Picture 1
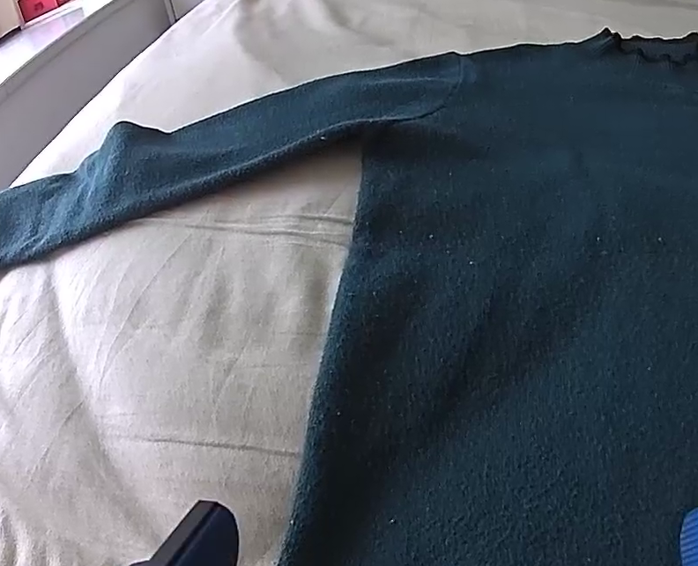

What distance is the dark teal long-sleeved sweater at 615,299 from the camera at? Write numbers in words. twenty-four centimetres
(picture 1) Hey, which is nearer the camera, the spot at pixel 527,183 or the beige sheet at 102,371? the beige sheet at 102,371
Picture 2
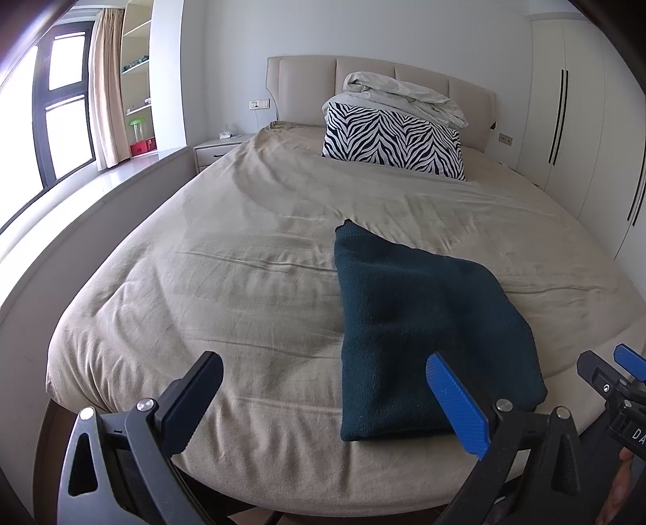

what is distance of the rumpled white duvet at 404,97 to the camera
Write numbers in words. eighty-eight centimetres
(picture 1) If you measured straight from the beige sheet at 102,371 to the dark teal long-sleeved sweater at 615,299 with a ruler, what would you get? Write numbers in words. twenty-seven centimetres
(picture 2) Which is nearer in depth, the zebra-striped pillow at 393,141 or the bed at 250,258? the bed
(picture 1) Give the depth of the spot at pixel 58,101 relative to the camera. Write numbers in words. one hundred thirty centimetres
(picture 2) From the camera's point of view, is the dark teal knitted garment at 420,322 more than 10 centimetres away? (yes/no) yes
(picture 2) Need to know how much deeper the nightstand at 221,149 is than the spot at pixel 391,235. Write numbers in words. one hundred six centimetres
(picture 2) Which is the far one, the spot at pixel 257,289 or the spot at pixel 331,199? the spot at pixel 331,199
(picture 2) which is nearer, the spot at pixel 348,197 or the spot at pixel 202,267 the spot at pixel 202,267
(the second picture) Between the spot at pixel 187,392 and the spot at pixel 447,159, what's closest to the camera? the spot at pixel 187,392
